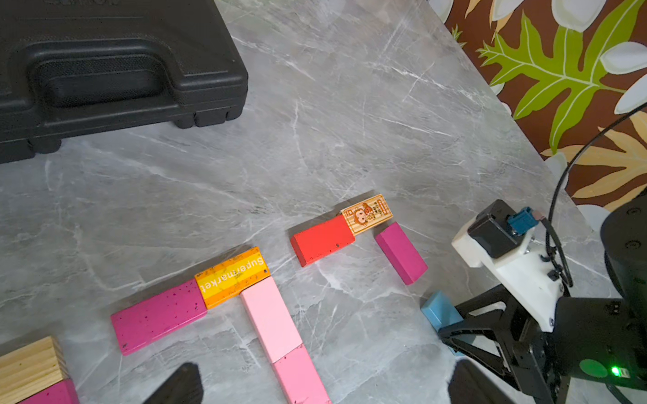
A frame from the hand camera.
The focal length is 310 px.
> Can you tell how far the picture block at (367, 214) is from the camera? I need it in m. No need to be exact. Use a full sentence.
The photo places the picture block at (367, 214) at a depth of 0.34 m.
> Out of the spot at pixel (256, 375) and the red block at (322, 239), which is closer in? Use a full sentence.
Between the red block at (322, 239) and the spot at pixel (256, 375), the nearer to the camera turns out to be the spot at pixel (256, 375).
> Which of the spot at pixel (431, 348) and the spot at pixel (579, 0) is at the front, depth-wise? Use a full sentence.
Checking the spot at pixel (431, 348) against the spot at pixel (579, 0), the one with less depth is the spot at pixel (431, 348).
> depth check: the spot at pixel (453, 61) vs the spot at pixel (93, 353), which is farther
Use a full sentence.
Of the spot at pixel (453, 61) and the spot at pixel (93, 353), the one farther from the camera is the spot at pixel (453, 61).
